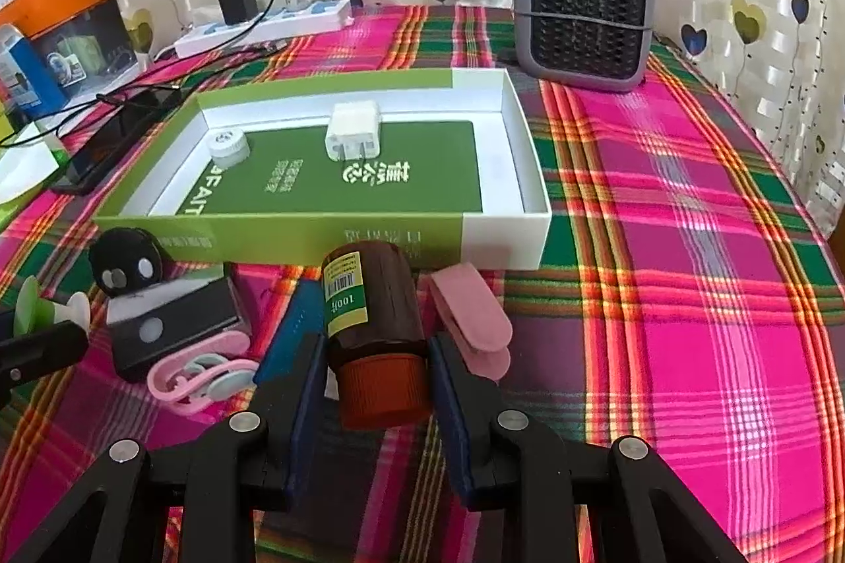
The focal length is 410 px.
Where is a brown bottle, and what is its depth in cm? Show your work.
Position in the image: (377, 348)
Endpoints: (329, 337), (422, 330)
Size in the image = sqrt((422 - 329)**2 + (337 - 330)**2) = 93 px
Physical size ~ 2.7 cm
Depth = focal length * physical size / size in the image = 410 * 2.7 / 93 = 11.9 cm
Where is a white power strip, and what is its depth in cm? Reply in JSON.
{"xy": [334, 15], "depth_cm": 44.0}
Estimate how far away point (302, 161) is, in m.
0.257
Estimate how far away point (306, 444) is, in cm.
8.0
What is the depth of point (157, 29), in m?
0.520
